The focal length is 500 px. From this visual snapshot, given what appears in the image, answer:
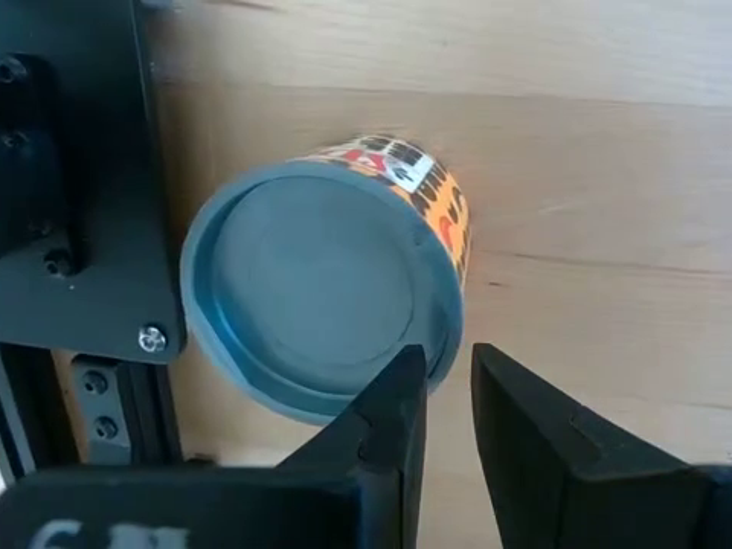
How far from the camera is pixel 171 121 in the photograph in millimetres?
164

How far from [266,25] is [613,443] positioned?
141 millimetres

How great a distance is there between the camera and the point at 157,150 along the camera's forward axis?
5.69 inches

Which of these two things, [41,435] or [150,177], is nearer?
[150,177]

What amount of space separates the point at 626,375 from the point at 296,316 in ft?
0.374

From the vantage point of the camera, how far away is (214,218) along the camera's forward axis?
0.109 metres

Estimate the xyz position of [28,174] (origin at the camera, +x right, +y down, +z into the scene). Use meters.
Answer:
(-0.090, -0.027, 0.137)

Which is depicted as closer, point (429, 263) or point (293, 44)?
point (429, 263)

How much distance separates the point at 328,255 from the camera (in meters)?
0.113

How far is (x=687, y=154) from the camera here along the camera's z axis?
131mm

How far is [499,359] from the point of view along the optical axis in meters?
0.095

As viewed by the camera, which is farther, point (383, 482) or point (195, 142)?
point (195, 142)

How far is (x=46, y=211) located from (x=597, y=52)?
0.520 feet

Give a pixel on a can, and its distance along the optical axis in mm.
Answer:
[324,290], 117 mm

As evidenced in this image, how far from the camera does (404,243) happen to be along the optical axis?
107 mm

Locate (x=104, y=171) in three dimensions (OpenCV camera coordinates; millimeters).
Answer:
(-75, -30, 146)

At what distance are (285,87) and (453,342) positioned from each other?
0.095m

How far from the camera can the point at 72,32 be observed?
135mm
